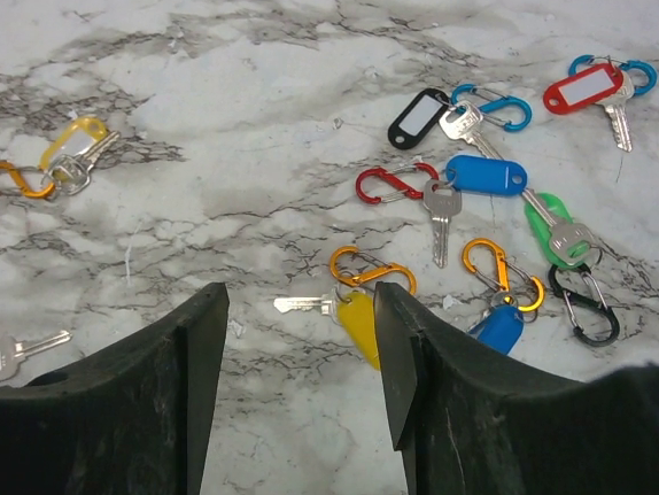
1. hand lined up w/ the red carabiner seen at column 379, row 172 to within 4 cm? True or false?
false
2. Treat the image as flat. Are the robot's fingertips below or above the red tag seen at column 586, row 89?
below
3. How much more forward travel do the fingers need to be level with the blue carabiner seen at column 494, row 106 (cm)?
16.5 cm
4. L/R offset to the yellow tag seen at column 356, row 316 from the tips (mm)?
27 mm right
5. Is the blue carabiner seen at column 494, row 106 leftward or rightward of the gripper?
right
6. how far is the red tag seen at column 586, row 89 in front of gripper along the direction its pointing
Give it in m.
0.170 m
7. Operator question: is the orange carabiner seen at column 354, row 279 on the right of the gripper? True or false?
true
